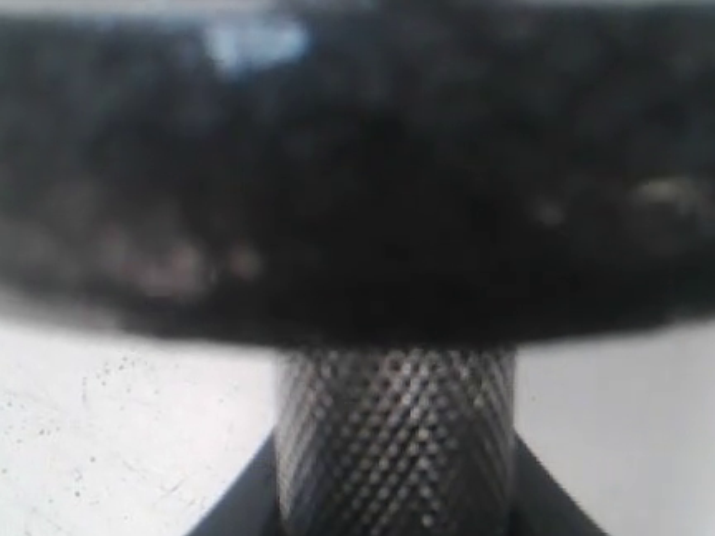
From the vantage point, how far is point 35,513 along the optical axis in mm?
168

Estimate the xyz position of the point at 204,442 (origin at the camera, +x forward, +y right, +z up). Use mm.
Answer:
(162, -30, -34)

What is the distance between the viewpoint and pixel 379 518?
0.080m

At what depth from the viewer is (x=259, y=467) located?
3.97 inches

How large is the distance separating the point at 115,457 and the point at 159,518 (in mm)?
15

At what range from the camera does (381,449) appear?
7.9 cm

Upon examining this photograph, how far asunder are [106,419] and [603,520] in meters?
0.100

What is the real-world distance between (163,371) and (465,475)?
0.094 m

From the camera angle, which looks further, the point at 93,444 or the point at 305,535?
the point at 93,444

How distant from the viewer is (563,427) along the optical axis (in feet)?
0.524

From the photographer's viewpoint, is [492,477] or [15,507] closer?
[492,477]

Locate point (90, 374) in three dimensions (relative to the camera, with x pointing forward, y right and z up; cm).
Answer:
(16.4, -5.3, -2.1)

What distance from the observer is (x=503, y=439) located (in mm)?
87

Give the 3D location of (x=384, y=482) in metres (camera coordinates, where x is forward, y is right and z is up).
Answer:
(0.080, 0.003, -0.021)

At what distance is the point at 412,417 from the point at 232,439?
90 mm

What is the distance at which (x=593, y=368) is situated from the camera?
0.159 metres

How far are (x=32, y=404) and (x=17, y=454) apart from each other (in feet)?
0.035

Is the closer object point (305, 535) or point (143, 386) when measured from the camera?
point (305, 535)

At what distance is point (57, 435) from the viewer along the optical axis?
165 mm

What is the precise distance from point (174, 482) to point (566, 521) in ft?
0.322

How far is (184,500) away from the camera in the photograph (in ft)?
0.537
